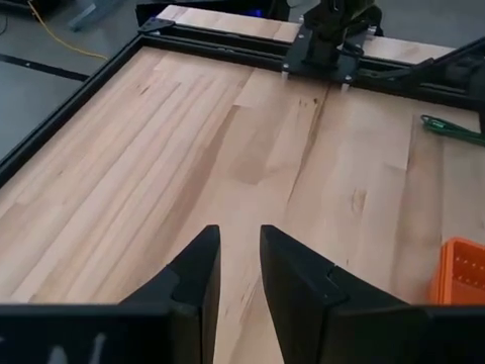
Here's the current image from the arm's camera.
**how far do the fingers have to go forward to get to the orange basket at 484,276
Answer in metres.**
0.182 m

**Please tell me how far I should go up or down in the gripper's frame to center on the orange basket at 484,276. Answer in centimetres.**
down 14.4 cm

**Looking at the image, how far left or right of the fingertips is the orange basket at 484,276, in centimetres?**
right 26.6 cm

